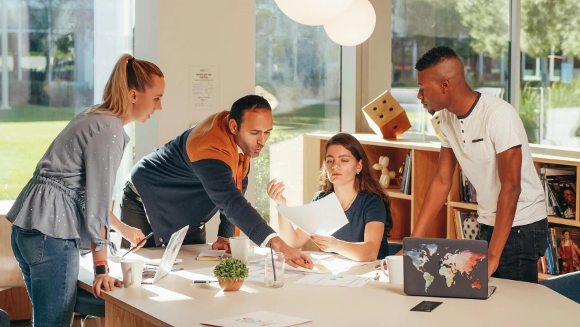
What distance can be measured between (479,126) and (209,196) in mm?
1198

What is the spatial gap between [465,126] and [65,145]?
1.62m

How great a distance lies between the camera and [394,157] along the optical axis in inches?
208

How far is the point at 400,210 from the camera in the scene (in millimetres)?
5141

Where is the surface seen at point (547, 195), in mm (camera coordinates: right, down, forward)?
(1540, 189, 3996)

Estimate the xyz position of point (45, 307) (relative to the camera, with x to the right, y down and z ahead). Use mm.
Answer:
(-896, 527, 2447)

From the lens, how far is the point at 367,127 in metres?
5.74

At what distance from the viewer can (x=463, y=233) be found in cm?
444

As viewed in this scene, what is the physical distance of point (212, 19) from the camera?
4.63m

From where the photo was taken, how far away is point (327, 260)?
2998mm

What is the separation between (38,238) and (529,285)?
184 centimetres

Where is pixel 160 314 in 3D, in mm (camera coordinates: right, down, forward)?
(-410, 479, 2123)

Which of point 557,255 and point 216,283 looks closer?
point 216,283

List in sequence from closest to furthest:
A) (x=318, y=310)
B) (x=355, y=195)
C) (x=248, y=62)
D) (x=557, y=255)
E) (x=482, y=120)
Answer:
(x=318, y=310), (x=482, y=120), (x=355, y=195), (x=557, y=255), (x=248, y=62)

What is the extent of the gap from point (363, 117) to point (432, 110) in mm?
2874

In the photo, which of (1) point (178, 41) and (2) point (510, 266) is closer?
(2) point (510, 266)

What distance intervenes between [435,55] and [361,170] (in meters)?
0.84

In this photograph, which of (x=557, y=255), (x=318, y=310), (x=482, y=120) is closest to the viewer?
(x=318, y=310)

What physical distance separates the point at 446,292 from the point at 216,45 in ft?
9.45

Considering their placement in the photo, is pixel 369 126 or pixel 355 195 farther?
pixel 369 126

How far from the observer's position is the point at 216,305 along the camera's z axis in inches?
88.0

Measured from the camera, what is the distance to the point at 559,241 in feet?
13.2

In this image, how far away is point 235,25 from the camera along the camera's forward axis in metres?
4.70
